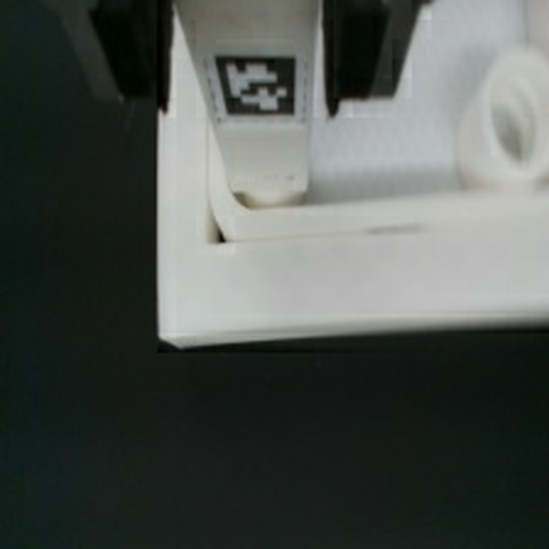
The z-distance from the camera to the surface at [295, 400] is 0.175 meters.
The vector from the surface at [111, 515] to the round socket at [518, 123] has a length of 0.209 meters.
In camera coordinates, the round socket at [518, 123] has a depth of 0.176 meters.
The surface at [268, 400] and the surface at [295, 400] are 0.012 meters apart.
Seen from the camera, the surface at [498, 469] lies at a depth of 0.168 meters.
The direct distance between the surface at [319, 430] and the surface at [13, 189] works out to 0.163 meters.
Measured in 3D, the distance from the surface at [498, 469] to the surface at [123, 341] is 0.171 meters.
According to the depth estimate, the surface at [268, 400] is 0.176 meters from the camera.
